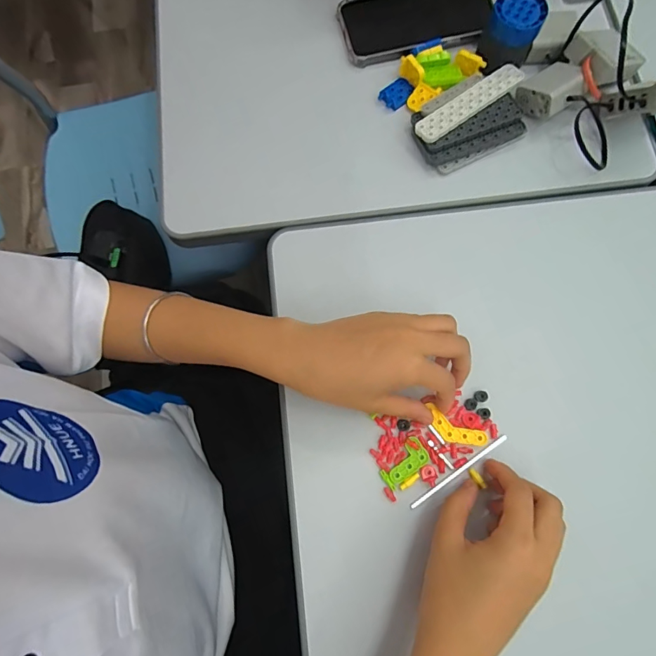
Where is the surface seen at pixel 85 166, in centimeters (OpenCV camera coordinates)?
(-43.8, -29.0, 77.3)

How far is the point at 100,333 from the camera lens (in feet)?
1.199

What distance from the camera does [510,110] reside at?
1.371 ft

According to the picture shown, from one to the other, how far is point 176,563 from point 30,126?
149.3cm

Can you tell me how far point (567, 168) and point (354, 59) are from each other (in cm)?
24.7

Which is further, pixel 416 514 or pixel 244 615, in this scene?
pixel 244 615

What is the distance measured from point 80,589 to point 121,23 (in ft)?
5.748

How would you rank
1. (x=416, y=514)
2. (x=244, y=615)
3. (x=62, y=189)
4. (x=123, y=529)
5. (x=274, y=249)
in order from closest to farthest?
(x=123, y=529), (x=416, y=514), (x=274, y=249), (x=244, y=615), (x=62, y=189)

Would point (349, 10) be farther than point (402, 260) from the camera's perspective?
Yes

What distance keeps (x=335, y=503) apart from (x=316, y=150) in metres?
0.376

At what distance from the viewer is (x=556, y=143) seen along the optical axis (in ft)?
1.396

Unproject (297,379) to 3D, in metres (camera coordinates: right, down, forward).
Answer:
(-0.023, 0.039, 0.309)

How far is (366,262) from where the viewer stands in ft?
1.397

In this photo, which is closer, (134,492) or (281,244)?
(134,492)

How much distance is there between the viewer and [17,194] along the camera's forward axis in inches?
47.68

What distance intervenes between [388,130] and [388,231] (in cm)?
11.1

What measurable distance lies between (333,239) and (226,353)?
0.542 feet

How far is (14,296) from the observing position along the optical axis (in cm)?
28.8

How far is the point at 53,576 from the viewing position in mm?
206

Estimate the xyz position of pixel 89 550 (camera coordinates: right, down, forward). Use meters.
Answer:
(-0.131, 0.123, 0.225)

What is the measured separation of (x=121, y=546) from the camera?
0.809 feet

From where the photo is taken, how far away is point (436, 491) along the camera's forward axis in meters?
0.337

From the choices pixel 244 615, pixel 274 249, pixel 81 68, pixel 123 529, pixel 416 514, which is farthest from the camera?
pixel 81 68
